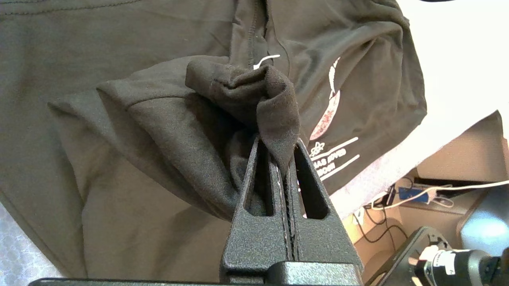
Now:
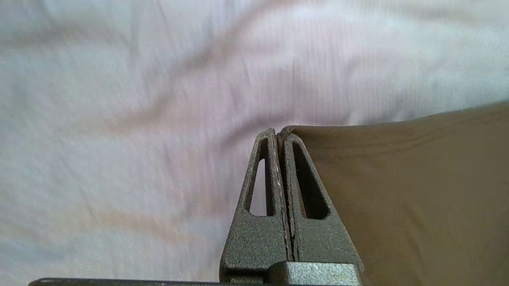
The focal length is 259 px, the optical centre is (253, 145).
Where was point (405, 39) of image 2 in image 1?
out of view
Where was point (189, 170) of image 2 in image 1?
out of view
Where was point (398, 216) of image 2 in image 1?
[168, 17]
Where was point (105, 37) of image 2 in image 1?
out of view
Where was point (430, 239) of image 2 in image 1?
[223, 48]
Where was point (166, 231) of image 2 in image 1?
out of view
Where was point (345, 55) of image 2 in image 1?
out of view
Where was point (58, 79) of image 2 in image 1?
out of view
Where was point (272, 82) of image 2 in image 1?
out of view
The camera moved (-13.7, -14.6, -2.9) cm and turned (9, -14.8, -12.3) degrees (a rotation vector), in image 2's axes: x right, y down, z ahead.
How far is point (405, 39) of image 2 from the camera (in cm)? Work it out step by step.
In image 1: out of view, so can't triangulate
Estimated depth ~ 29.4 cm
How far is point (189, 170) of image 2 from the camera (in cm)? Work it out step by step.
In image 1: out of view, so can't triangulate
Estimated depth ~ 19.7 cm
